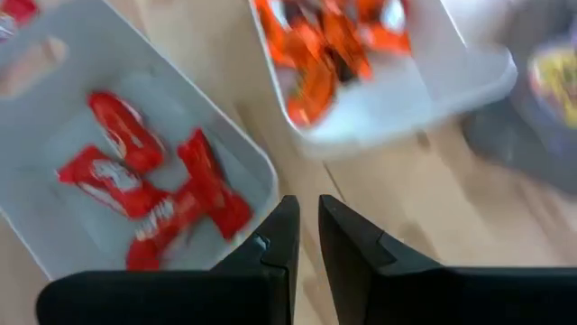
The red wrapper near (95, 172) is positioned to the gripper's left.
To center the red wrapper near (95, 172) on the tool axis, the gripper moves 15.5 centimetres left and 3.0 centimetres down.
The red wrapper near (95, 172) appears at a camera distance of 21.9 centimetres.
